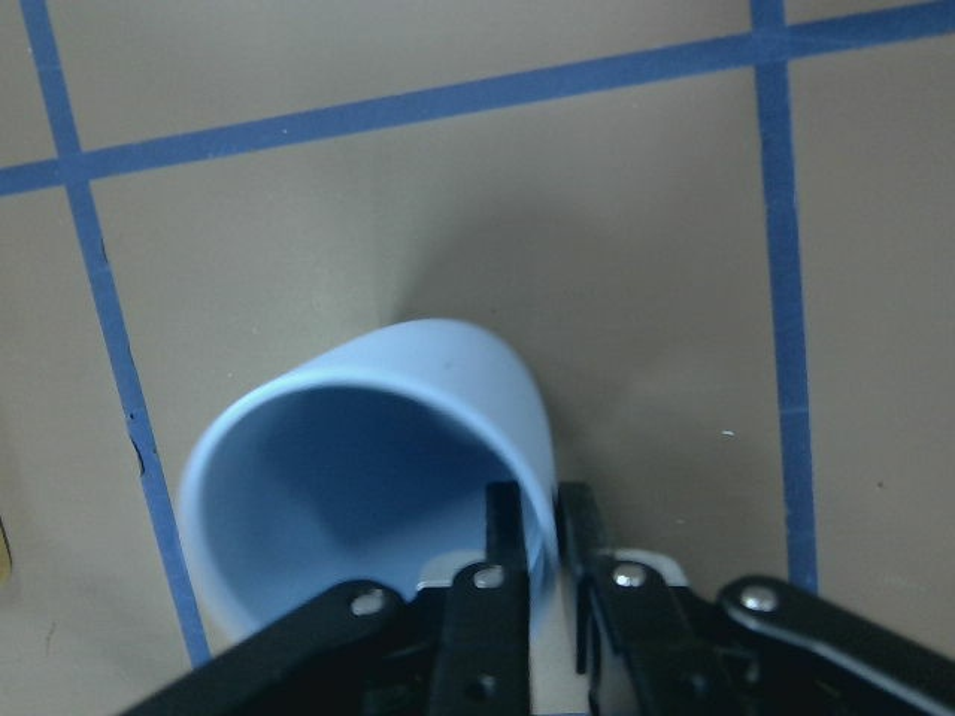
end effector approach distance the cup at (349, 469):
2 in
